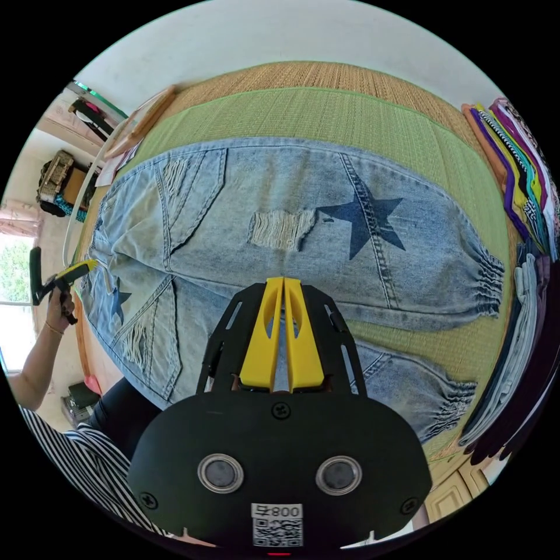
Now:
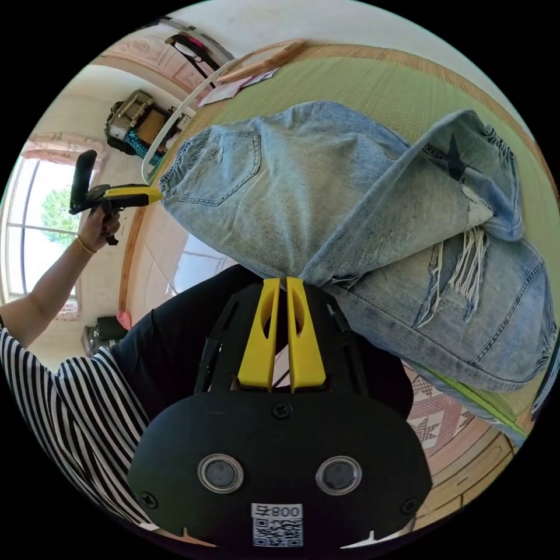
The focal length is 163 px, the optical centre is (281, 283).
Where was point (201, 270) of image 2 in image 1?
hidden
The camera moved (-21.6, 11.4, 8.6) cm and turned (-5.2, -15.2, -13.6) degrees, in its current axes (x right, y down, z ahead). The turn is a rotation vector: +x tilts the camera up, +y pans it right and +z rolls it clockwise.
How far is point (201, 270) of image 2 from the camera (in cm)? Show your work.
Match in image 1: hidden, so can't triangulate
Estimated depth ≈ 99.6 cm
